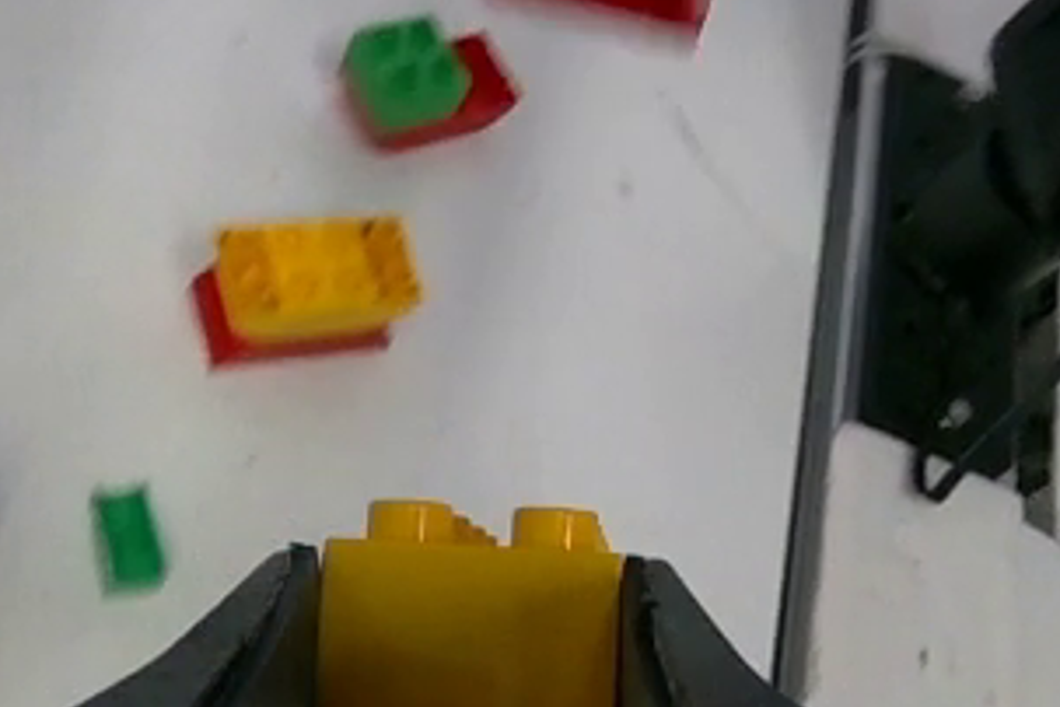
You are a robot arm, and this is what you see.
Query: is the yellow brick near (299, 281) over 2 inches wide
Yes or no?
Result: No
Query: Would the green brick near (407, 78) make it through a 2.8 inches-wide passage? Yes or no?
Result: Yes
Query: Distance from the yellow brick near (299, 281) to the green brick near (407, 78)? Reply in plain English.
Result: Taking depth into account, the green brick near (407, 78) and the yellow brick near (299, 281) are 3.9 inches apart.
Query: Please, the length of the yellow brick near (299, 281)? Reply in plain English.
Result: The overall length of the yellow brick near (299, 281) works out to 2.4 inches.
